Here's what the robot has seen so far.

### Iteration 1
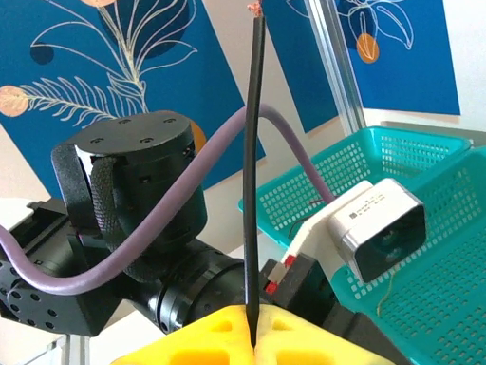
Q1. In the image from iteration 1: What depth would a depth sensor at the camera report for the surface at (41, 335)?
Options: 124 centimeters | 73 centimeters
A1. 73 centimeters

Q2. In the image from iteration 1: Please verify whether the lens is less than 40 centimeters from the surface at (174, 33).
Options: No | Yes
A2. No


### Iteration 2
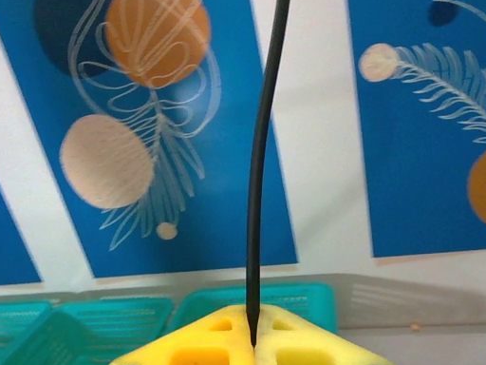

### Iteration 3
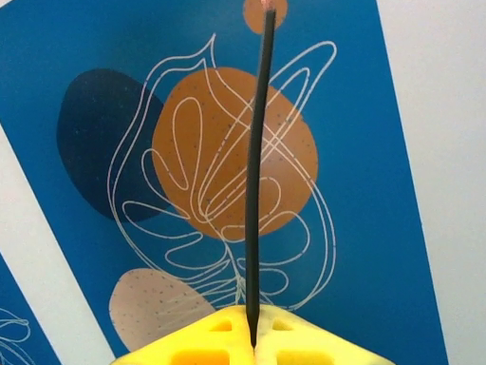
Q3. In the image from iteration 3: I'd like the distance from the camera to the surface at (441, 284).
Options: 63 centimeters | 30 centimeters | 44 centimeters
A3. 30 centimeters

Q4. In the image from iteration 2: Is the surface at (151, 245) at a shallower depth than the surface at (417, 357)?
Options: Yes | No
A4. No

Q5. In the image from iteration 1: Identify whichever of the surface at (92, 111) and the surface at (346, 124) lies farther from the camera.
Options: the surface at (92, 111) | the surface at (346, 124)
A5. the surface at (346, 124)

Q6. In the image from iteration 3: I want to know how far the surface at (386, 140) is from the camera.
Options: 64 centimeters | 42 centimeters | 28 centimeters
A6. 28 centimeters

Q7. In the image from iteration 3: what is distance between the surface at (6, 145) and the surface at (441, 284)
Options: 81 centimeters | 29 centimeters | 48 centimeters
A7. 48 centimeters

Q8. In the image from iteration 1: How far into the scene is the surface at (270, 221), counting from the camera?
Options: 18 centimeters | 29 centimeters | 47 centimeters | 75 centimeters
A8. 75 centimeters

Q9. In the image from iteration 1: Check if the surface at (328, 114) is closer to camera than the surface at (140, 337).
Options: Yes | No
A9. No

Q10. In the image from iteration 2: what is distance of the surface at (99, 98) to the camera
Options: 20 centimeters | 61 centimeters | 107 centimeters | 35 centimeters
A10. 61 centimeters

